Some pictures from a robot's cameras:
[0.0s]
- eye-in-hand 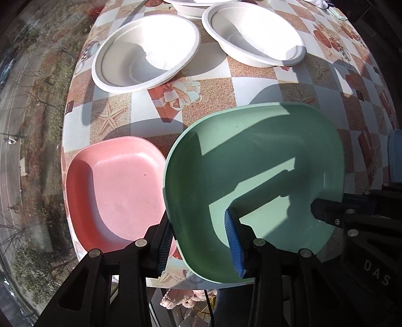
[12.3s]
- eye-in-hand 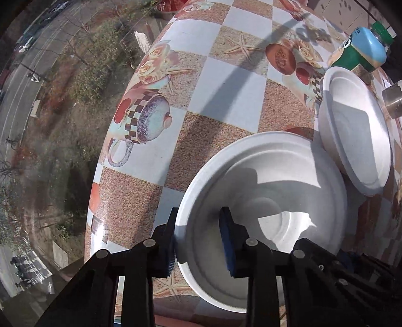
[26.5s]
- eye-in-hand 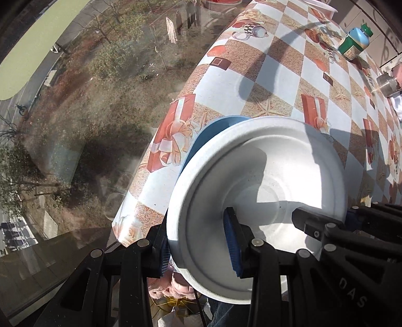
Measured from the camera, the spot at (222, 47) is 185 mm away.
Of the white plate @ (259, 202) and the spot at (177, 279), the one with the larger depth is the spot at (177, 279).
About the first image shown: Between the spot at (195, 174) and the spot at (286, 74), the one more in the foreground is the spot at (195, 174).
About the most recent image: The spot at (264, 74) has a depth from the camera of 180 mm.
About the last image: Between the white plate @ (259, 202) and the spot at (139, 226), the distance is 130 mm.
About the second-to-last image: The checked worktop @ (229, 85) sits 148 mm from the camera.
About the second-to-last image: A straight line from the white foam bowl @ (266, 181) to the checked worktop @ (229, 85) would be 100 mm long.
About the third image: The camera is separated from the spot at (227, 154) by 98 mm.
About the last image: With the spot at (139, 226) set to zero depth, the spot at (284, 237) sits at -47 mm.
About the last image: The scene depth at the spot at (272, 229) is 123 mm.
